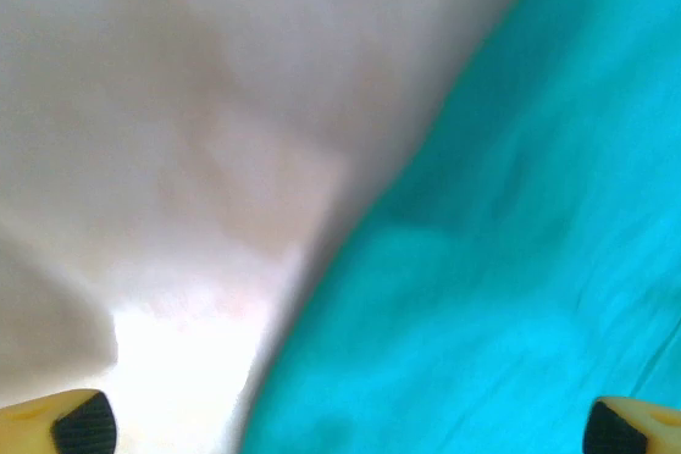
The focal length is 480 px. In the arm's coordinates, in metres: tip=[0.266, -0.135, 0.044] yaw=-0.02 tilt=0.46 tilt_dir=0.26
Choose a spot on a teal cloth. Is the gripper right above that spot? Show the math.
Teal cloth: pixel (549, 265)
Spot straight below the gripper: (293, 339)
Gap right in the image: about 0.082 m
Gap up in the image: about 0.009 m
Image right, in the arm's axes = (cos(yaw), sin(yaw)) = (cos(-0.02), sin(-0.02)) = (1.000, -0.020)
Image up, in the arm's axes = (-sin(yaw), cos(yaw)) = (0.020, 1.000)
Move = gap right * image right + gap up * image up = 0.082 * (1.000, -0.020) + 0.009 * (0.020, 1.000) = (0.082, 0.007) m
Target = tip + move = (0.266, -0.135) + (0.082, 0.007) = (0.348, -0.128) m
Distance to move = sqrt(0.082^2 + 0.007^2) = 0.082 m
Lined up (within 0.02 m)? 0.082 >= 0.02, so no
